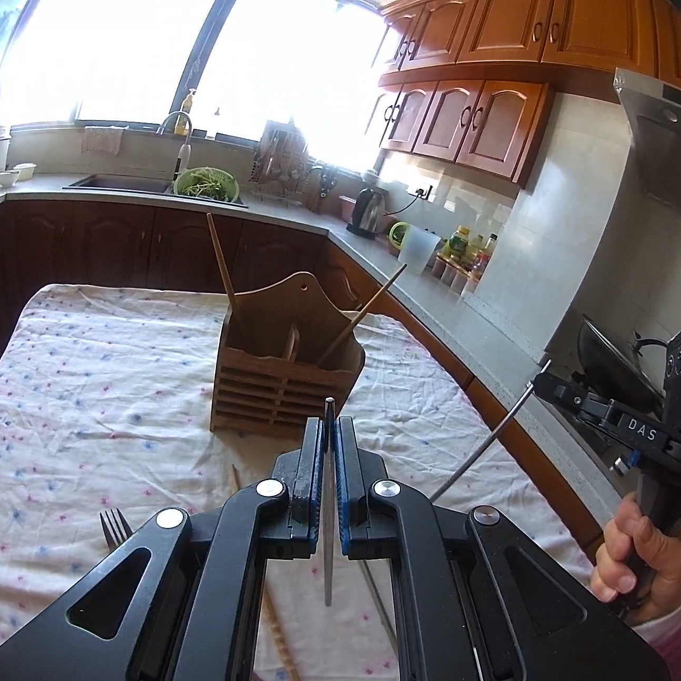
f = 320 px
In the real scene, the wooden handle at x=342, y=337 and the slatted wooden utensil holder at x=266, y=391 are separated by 0.103 m, point to point.
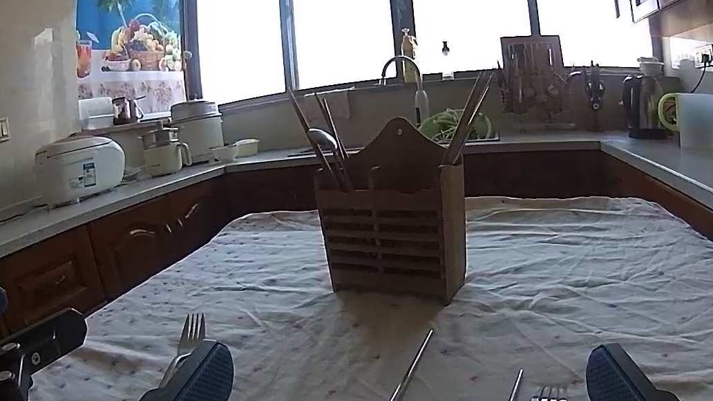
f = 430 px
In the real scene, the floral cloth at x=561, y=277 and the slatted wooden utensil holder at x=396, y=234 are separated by 0.188 m, point to point.
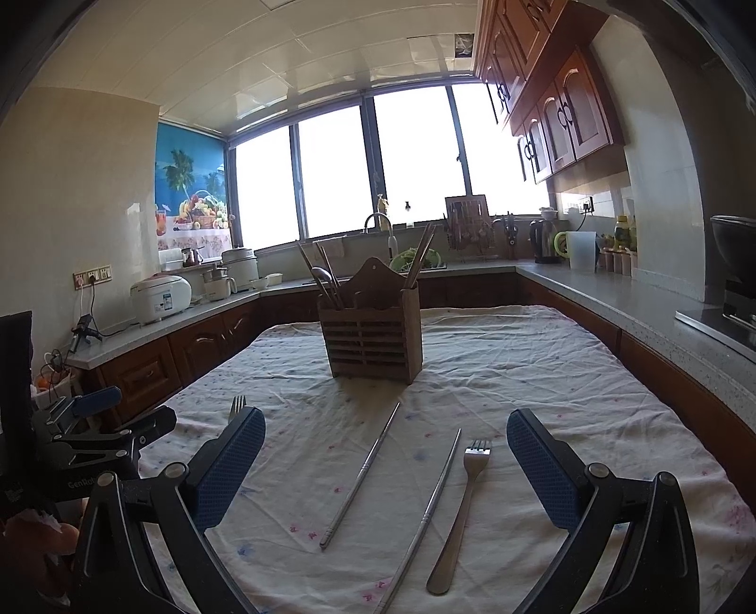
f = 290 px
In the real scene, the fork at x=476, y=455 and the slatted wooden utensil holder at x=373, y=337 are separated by 0.236 m, point to point.
